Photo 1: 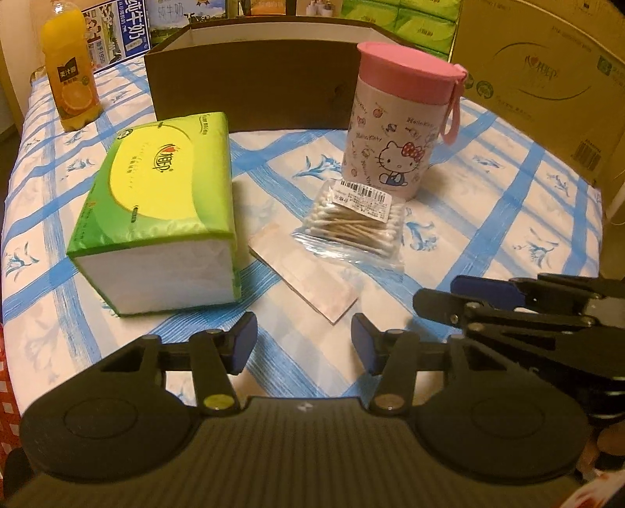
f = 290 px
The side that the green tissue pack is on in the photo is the left.
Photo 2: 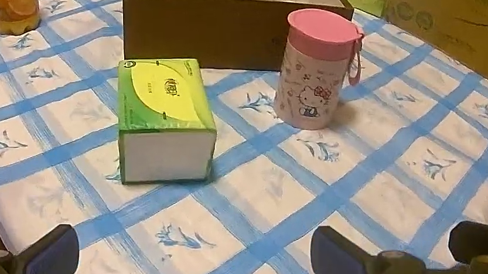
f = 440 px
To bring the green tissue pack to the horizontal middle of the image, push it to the right.
